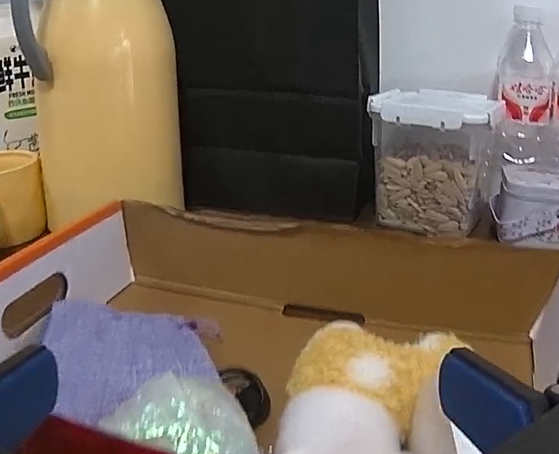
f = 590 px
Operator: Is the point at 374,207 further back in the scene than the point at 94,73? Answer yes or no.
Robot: yes
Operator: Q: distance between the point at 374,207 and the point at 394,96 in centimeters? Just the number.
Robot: 11.9
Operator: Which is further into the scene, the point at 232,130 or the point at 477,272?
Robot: point at 232,130
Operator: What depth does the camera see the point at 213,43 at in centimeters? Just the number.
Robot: 59.3
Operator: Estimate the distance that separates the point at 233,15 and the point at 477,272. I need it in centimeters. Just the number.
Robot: 36.6
